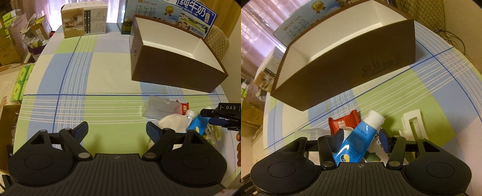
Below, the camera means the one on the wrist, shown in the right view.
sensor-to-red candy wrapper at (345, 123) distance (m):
0.215
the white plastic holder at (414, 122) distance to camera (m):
0.184
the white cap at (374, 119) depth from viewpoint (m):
0.158
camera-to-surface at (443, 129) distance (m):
0.160
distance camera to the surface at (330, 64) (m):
0.188
